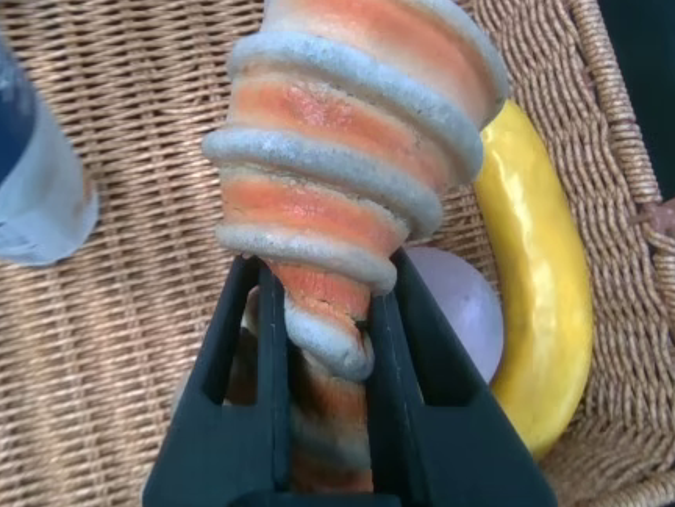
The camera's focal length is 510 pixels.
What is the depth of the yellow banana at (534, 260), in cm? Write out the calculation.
True span ~ 15.2 cm
Opposite edges: (522, 112), (549, 447)
Span in pixels = sqrt((549 - 522)**2 + (447 - 112)**2) = 336 px
Distance from the camera = focal length * true span / span in pixels = 510 * 15.2 / 336 = 23.1 cm
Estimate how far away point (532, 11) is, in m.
0.240
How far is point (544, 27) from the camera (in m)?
0.235
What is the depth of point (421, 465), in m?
0.072
